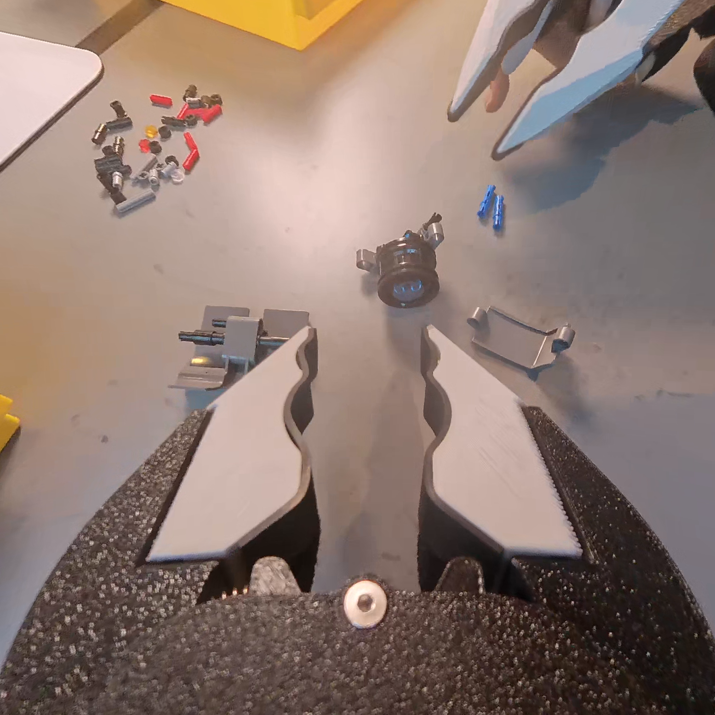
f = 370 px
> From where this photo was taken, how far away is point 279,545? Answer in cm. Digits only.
6.8
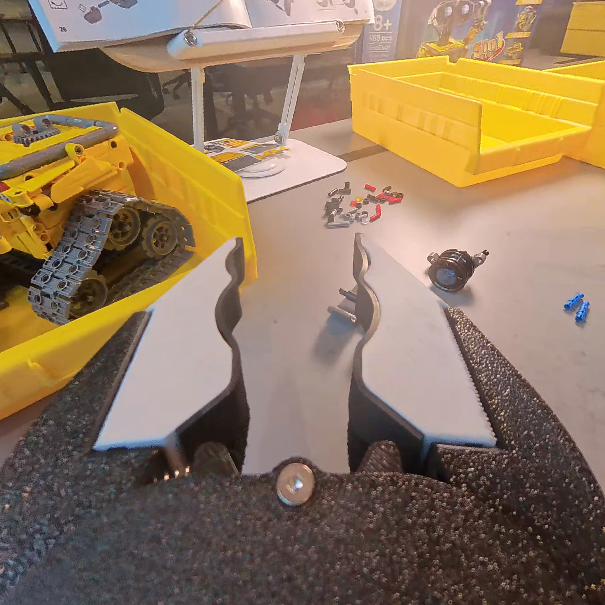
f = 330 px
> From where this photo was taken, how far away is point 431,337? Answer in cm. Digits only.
8.5
